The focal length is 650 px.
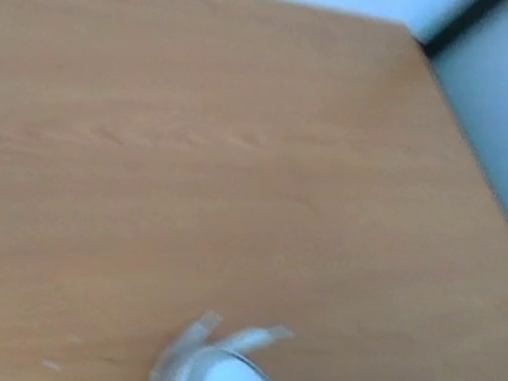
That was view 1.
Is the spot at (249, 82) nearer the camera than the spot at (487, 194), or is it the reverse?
the spot at (249, 82)

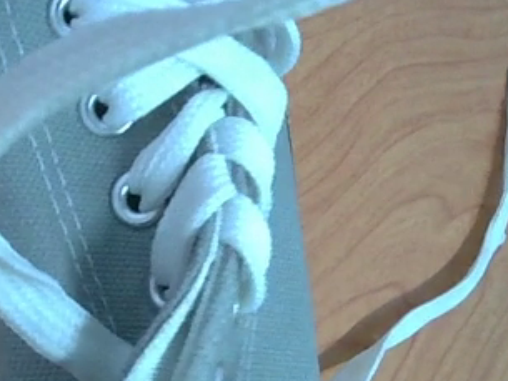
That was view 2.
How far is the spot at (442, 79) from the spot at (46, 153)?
194 mm

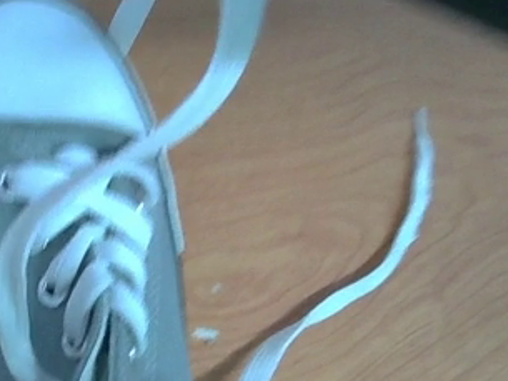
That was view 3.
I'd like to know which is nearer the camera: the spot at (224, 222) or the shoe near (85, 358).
the shoe near (85, 358)

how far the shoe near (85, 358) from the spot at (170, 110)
152 mm

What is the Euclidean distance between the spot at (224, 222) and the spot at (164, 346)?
94 mm

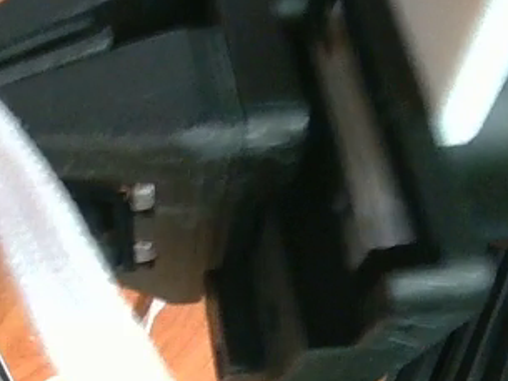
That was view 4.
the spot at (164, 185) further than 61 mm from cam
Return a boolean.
true

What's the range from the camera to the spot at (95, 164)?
95 mm

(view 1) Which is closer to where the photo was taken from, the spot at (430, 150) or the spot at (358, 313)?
the spot at (358, 313)

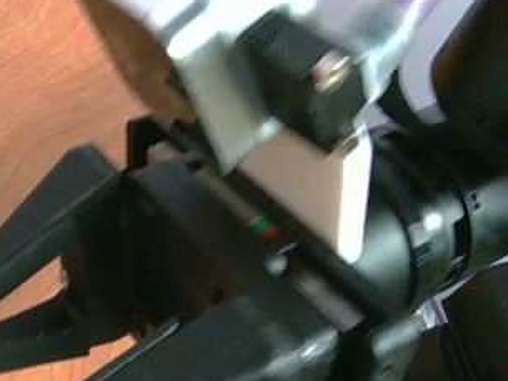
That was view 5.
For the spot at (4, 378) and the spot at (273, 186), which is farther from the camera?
the spot at (4, 378)

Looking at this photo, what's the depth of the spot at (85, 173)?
167 mm

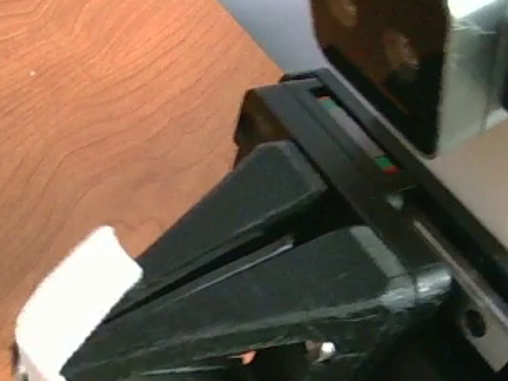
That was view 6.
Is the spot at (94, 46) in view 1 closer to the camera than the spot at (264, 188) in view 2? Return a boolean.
false

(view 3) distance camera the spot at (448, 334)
325 mm

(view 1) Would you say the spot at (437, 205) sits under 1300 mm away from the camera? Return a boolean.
true

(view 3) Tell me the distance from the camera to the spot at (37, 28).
202 mm

